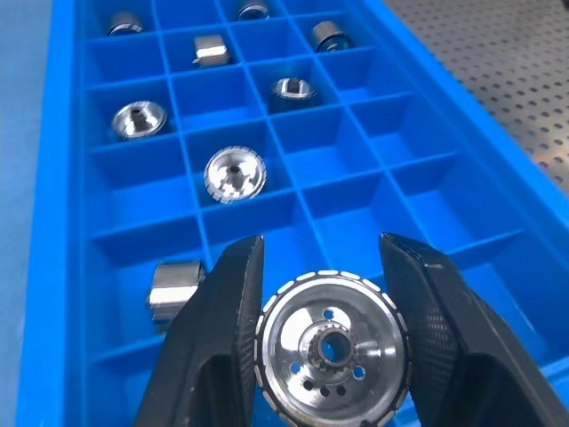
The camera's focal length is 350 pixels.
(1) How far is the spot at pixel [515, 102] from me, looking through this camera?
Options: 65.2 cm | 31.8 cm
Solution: 31.8 cm
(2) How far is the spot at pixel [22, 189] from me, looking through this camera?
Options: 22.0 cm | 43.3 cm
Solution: 22.0 cm
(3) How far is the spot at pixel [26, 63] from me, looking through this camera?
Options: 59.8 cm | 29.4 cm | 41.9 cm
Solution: 29.4 cm
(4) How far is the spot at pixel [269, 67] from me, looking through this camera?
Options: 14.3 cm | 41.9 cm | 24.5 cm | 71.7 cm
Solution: 24.5 cm
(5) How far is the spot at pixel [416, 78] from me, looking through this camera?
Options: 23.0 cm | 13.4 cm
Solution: 23.0 cm
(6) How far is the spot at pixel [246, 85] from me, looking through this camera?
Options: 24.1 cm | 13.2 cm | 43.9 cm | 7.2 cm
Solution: 24.1 cm
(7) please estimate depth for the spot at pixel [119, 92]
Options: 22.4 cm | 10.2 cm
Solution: 22.4 cm
